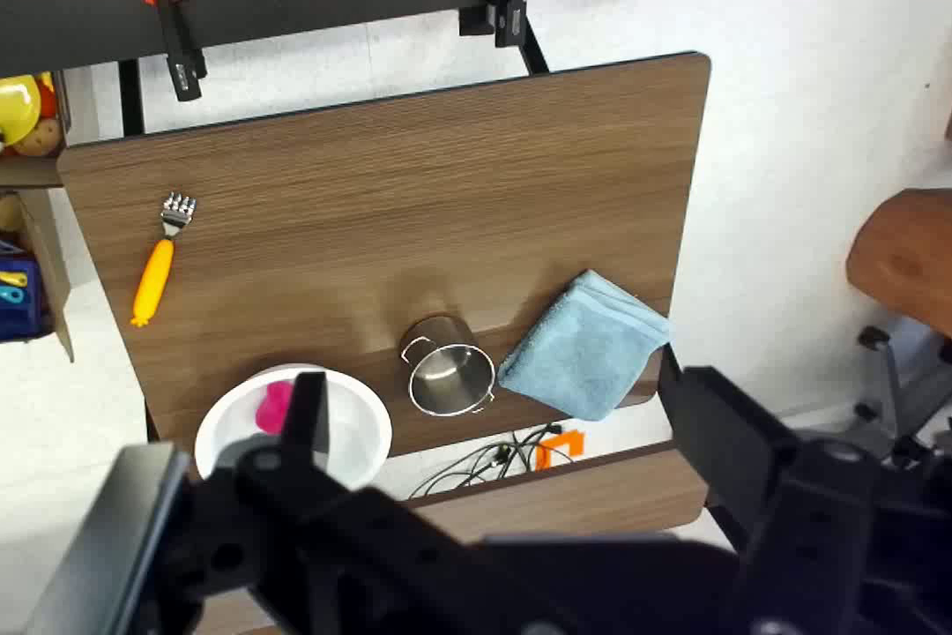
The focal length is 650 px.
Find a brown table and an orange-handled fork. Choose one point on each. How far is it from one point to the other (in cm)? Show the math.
Brown table: pixel (359, 221), depth ≈ 67.4 cm
Orange-handled fork: pixel (155, 278), depth ≈ 64.1 cm
Gap in the image plane ≈ 20.9 cm
Depth gap = 67.4 − 64.1 = 3.3 cm
Straight-line distance = √(gap in the image plane² + depth gap²) = √(20.9² + 3.3²) = 21.2 cm
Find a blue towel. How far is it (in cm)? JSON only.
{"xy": [586, 348], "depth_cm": 80.9}
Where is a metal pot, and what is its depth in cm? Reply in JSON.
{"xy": [450, 370], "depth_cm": 77.4}
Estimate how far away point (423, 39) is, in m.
1.268
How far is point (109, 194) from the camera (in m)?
0.610
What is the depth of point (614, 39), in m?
1.364
